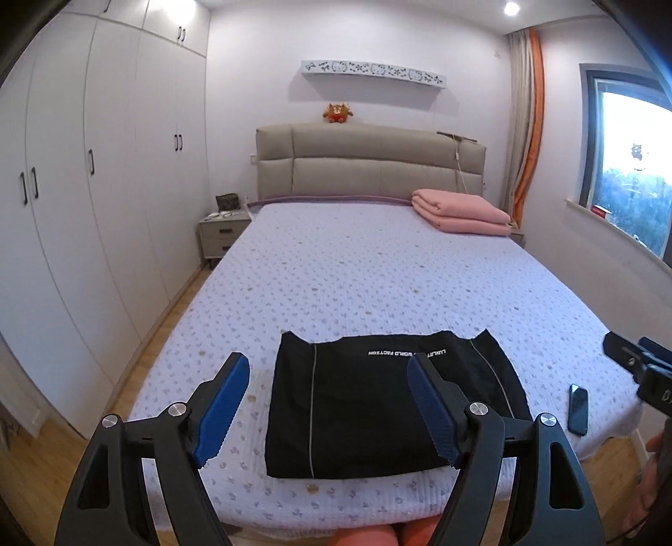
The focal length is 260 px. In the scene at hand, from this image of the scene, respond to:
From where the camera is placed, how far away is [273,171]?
1.862 metres

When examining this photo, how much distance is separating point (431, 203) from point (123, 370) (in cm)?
214.1

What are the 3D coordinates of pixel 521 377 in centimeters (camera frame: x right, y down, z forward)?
(54.6, 25.9, 55.7)

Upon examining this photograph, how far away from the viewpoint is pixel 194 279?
1.943 metres

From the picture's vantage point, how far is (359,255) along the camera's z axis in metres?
1.167

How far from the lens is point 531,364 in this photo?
593mm

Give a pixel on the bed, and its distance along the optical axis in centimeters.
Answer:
[378, 276], 100.0 centimeters

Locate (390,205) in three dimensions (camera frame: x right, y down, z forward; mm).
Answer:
(469, -627, 1901)

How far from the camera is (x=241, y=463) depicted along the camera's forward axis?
39.4 cm

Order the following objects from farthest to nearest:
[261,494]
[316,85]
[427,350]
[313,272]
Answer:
1. [316,85]
2. [313,272]
3. [427,350]
4. [261,494]

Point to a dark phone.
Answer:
[578,410]

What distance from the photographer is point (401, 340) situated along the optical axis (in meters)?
0.595

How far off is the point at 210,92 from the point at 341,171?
4.792 feet

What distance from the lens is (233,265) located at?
1.058 m

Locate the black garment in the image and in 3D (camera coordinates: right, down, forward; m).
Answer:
(378, 403), at (0.097, 0.234, 0.476)

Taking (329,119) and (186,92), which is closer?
(186,92)

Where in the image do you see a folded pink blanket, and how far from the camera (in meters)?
[462, 211], 1.482 meters

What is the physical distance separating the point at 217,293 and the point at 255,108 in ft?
5.986

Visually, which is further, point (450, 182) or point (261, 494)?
point (450, 182)

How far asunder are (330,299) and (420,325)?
0.305 meters

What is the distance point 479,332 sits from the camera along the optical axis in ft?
2.380
